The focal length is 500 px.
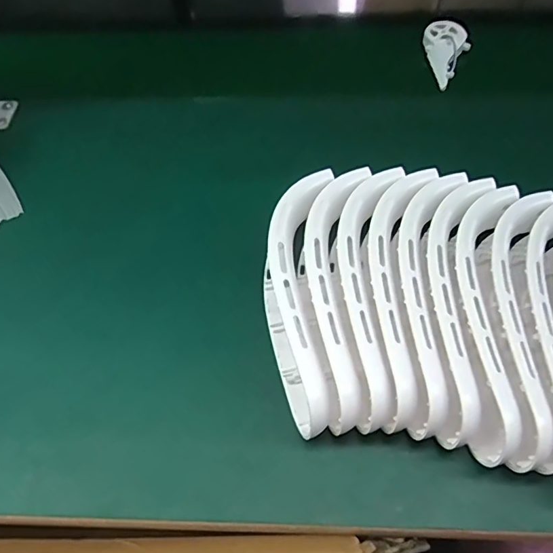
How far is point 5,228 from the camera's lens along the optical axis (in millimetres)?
429

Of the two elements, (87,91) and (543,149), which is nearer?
(87,91)

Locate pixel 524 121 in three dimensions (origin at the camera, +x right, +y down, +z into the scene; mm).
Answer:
(370, -231, 738)

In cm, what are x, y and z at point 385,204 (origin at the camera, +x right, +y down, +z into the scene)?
(8.3, -5.4, 37.7)

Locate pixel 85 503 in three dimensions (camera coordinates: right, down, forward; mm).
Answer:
(-119, 142, 308)

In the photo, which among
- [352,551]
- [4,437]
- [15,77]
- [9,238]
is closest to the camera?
[352,551]

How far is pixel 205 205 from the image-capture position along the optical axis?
16.53 inches

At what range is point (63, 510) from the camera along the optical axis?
30.5cm

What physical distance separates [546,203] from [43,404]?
39.1 centimetres

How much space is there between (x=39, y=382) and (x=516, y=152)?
793 mm

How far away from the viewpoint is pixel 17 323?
38.2 centimetres

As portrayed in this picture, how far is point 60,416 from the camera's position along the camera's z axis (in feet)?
1.12

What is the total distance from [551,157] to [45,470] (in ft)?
2.58

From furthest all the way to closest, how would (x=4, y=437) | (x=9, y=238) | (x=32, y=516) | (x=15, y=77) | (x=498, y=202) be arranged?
(x=15, y=77), (x=9, y=238), (x=498, y=202), (x=4, y=437), (x=32, y=516)

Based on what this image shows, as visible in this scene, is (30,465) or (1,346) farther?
(1,346)

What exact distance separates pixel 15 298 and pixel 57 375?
3.11 inches

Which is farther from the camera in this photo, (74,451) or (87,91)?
(87,91)

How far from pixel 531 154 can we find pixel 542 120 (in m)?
0.11

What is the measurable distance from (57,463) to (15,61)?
0.53 m

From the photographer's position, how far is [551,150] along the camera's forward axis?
2.460ft

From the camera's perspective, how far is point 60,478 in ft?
1.04

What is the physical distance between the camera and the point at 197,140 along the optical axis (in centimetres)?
45.7

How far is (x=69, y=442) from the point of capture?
33.1 centimetres
